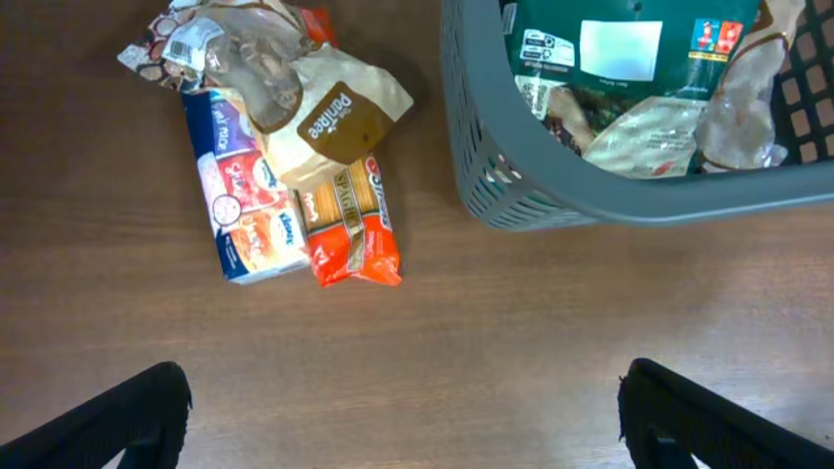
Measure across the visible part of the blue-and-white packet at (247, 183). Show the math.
True size ≈ 16.8 cm
Opposite edges: (227, 98), (269, 276)
Apparent size = √((269 - 227)² + (276 - 98)²) = 183 px
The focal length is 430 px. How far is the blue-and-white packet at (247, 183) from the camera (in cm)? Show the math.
Distance = focal length × true size / apparent size = 430 × 16.8 / 183 = 39.5 cm
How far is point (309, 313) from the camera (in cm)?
41.2
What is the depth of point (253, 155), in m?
0.379
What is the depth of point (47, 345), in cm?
38.8
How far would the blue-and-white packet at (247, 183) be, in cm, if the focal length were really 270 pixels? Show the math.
Distance = focal length × true size / apparent size = 270 × 16.8 / 183 = 24.8 cm
